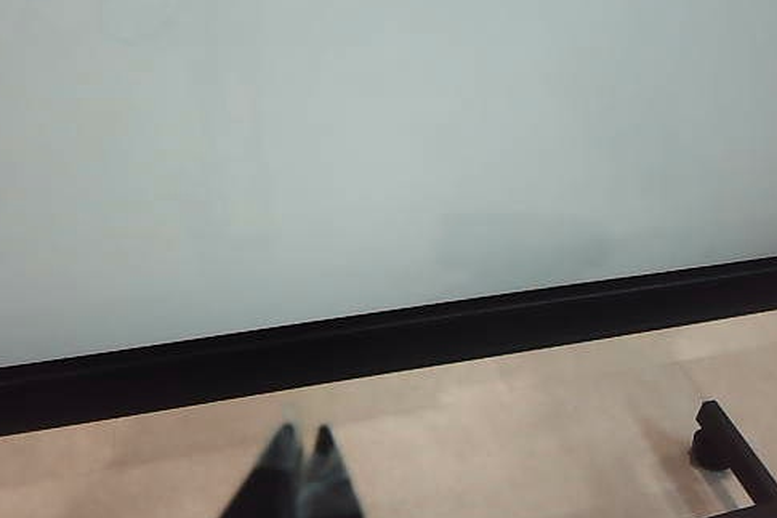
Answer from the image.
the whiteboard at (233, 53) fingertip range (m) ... 0.213
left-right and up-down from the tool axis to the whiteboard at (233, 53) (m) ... left: 0.048 / down: 0.022
